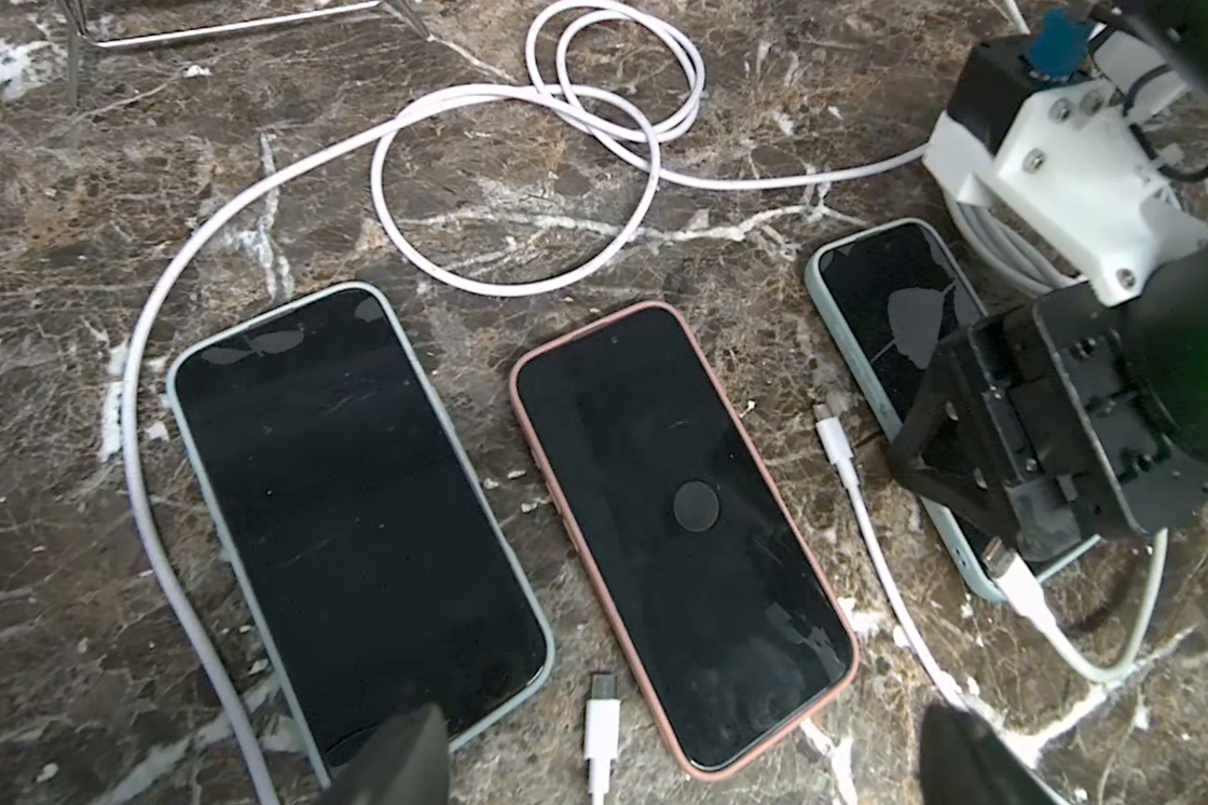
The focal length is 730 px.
Q: Estimate the pink phone's real width, not how big it looks in the image. In millimeters, please.
A: 75
Q: how far away is the pink phone from the camera in this shot
In millimeters, please.
A: 260
Q: Find the distance between the loose plug and the camera. In millimeters, please.
A: 237
